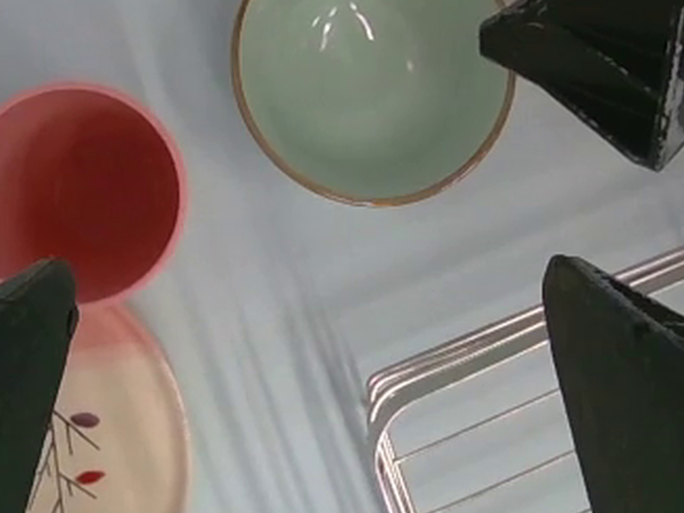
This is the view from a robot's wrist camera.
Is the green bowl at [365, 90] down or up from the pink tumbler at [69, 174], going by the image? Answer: up
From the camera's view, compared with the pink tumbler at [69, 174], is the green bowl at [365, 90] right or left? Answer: right
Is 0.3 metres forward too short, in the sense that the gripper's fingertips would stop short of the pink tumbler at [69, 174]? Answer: no
